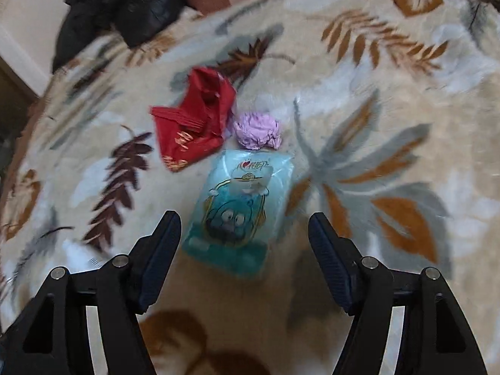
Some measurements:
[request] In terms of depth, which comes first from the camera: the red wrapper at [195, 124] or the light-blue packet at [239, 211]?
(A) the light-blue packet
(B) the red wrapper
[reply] (A) the light-blue packet
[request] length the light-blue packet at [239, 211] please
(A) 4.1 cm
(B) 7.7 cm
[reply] (B) 7.7 cm
